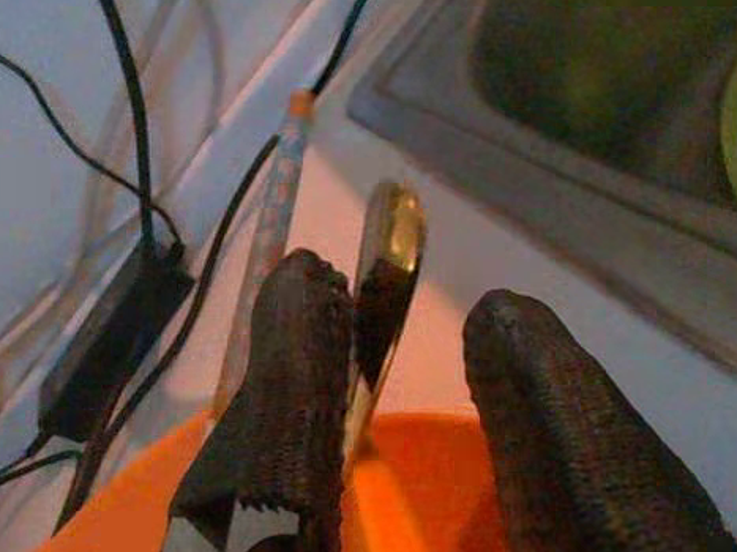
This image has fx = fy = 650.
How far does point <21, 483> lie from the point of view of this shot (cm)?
Point <21, 483> has a depth from the camera of 43.5 centimeters.

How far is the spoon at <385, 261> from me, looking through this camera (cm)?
Seen from the camera, the spoon at <385, 261> lies at a depth of 10.2 centimeters.

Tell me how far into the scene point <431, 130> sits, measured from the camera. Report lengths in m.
The z-distance from the camera to point <431, 130> is 0.293 meters.

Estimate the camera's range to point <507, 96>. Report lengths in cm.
The depth of point <507, 96> is 30.4 centimeters.

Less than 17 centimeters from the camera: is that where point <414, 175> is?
No.

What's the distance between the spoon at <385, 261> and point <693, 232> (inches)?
The spoon at <385, 261> and point <693, 232> sit about 4.1 inches from each other.

